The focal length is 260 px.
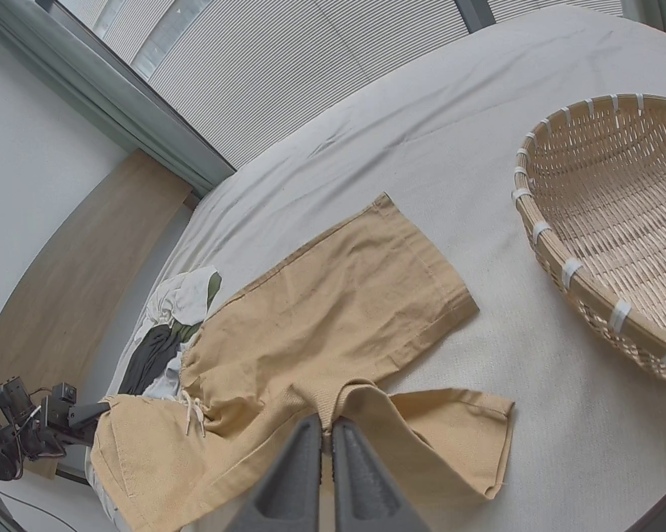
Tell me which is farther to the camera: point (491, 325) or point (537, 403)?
point (491, 325)

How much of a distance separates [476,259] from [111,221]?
1.334 metres

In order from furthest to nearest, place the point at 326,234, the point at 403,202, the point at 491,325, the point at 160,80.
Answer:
the point at 160,80 > the point at 326,234 > the point at 403,202 > the point at 491,325

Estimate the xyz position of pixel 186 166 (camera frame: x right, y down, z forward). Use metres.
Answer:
(-0.779, -0.542, 1.235)

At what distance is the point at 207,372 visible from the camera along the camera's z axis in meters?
0.326

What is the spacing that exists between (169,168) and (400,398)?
5.035 feet

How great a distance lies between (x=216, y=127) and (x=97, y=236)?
790 millimetres

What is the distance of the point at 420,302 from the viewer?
24.4cm

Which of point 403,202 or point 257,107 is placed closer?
point 403,202

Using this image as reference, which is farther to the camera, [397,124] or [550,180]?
[397,124]

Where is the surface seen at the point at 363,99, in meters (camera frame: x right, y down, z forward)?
(0.103, -0.559, 0.789)

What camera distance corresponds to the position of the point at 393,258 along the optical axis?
0.989ft

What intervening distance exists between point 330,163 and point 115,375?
3.151 ft

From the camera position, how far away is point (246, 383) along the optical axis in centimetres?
27.6

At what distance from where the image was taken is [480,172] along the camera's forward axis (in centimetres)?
30.3

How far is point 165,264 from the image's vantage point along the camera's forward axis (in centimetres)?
103.6

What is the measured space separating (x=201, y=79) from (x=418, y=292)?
4.584 feet

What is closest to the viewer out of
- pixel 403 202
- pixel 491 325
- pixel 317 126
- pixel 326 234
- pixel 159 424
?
pixel 491 325

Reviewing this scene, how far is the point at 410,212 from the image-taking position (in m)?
0.337

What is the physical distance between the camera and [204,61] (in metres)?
0.949

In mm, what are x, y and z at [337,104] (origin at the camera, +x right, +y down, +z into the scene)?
(21, -637, 938)

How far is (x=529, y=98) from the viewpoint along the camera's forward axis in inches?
12.76

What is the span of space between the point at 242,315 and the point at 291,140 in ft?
2.659
